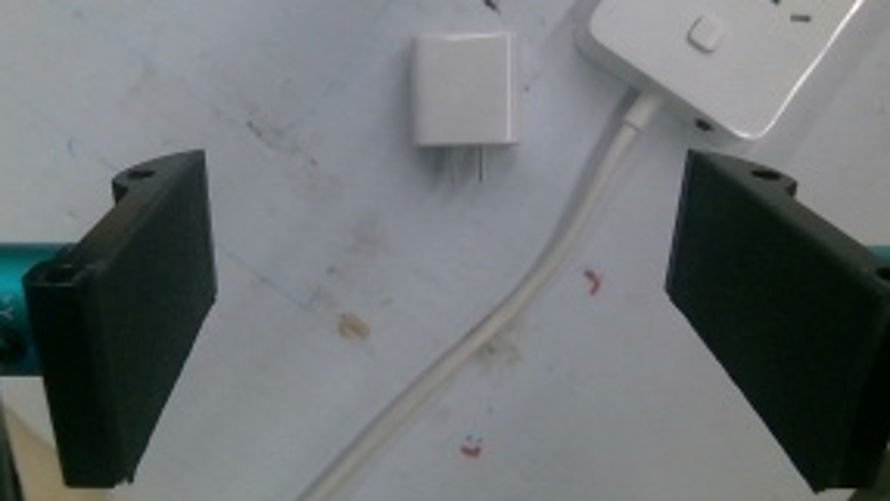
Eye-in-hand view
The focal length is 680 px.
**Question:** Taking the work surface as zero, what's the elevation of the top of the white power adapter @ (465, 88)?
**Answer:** 2.3 centimetres

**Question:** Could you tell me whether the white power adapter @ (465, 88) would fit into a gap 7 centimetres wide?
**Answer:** Yes

